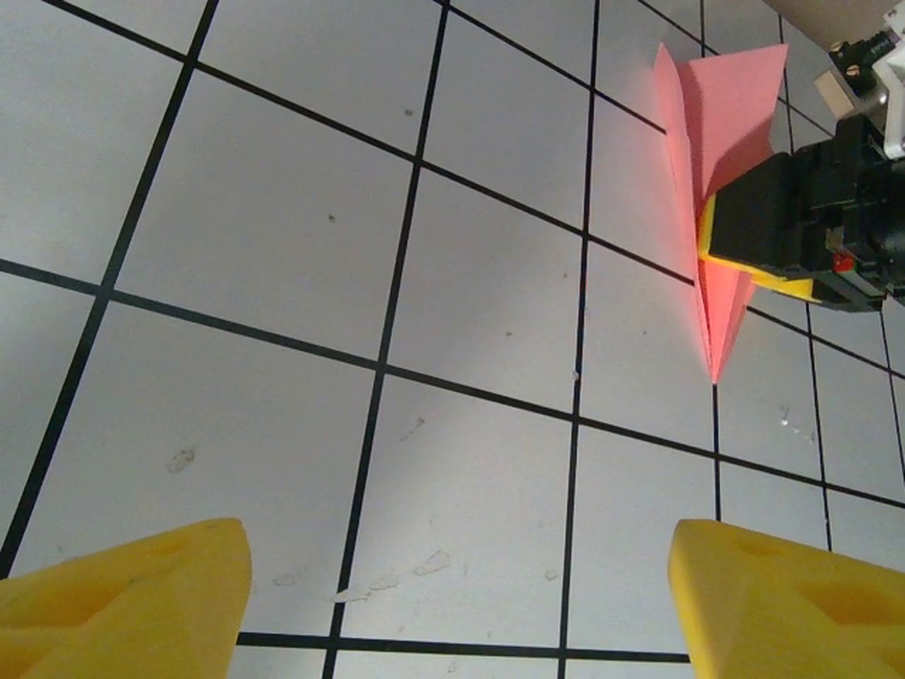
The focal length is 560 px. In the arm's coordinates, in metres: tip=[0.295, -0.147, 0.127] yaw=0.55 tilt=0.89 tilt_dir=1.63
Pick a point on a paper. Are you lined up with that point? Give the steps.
Paper: at (717, 99)
Going straight down, the gripper lands at: (284, 530)
Error right in the image: about 0.232 m
Error up in the image: about 0.247 m
Image right, in the arm's axes = (cos(yaw), sin(yaw)) = (cos(0.55), sin(0.55)) = (0.853, 0.523)
Image up, in the arm's axes = (-sin(yaw), cos(yaw)) = (-0.523, 0.853)
Move = error right * image right + error up * image up = 0.232 * (0.853, 0.523) + 0.247 * (-0.523, 0.853) = (0.069, 0.332) m
Goal = tip + move = (0.295, -0.147) + (0.069, 0.332) = (0.364, 0.185) m
Distance to move = sqrt(0.069^2 + 0.332^2) = 0.339 m
Lined up (within 0.02 m)? 0.339 >= 0.02, so no
